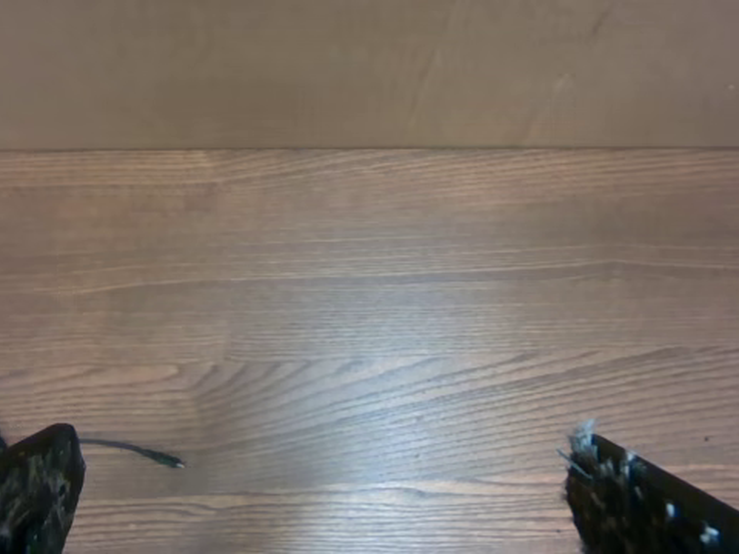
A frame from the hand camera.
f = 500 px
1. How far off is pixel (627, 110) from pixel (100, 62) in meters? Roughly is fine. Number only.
0.56
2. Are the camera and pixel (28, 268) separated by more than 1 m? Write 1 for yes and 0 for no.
0
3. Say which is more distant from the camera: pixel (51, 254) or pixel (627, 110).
pixel (627, 110)
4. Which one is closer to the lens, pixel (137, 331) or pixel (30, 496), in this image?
pixel (30, 496)
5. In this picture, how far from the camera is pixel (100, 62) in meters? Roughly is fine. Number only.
0.45
